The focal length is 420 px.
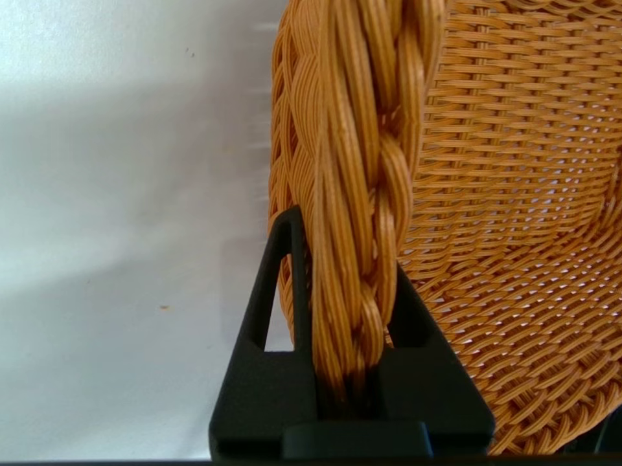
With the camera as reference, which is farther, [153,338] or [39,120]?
[153,338]

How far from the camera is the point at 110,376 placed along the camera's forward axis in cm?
15.3

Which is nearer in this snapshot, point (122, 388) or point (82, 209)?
point (82, 209)

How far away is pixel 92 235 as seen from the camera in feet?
0.443

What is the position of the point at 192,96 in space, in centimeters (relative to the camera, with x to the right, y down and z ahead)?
(-4.0, -4.6, 13.9)

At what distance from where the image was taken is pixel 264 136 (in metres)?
0.158

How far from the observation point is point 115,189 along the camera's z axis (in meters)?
0.135

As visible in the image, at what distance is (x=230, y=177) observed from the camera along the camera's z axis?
0.511 feet

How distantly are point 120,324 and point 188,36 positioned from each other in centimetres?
10.3

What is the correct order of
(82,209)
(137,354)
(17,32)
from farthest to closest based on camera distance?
(137,354)
(82,209)
(17,32)

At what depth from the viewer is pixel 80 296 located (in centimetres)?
13.9

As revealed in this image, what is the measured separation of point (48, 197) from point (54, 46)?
44mm

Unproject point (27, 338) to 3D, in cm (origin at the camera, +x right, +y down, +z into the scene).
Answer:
(-9.4, 3.5, 13.3)

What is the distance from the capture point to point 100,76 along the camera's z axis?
12.3 centimetres

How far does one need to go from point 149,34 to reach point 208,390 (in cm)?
14.1

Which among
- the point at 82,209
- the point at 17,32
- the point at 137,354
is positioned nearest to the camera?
the point at 17,32

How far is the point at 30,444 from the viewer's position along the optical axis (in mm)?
144

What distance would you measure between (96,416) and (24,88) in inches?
4.65

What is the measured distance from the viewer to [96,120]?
125mm

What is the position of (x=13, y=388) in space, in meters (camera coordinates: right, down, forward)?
(-0.100, 0.052, 0.135)

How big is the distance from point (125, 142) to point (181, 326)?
0.241 feet

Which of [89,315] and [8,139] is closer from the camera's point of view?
[8,139]
